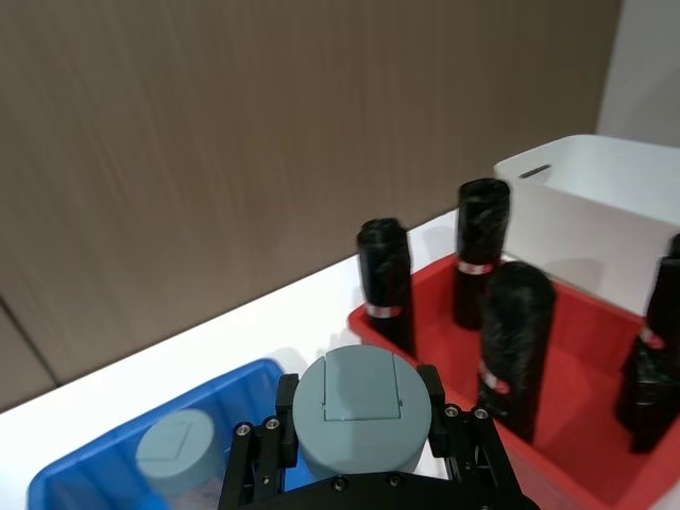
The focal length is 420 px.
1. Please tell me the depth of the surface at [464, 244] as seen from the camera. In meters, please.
roughly 0.370 m
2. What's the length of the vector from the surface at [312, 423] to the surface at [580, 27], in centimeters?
roughly 80.4 cm
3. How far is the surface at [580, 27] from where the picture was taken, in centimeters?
roughly 69.0 cm
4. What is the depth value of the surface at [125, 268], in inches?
roughly 16.9 in
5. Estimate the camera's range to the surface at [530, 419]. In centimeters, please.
roughly 27.6 cm
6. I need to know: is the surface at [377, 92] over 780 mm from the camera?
no
